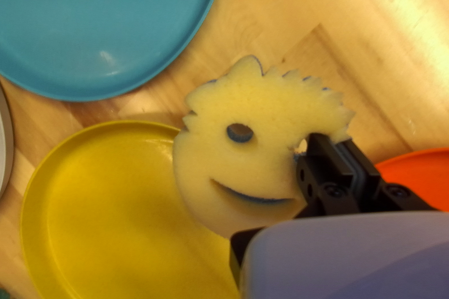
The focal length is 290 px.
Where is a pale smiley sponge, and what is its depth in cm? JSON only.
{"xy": [258, 111], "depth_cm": 14.4}
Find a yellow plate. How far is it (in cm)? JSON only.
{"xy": [118, 244], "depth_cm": 30.5}
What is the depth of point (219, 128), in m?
0.150
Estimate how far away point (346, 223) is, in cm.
7.6
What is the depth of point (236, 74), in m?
0.138
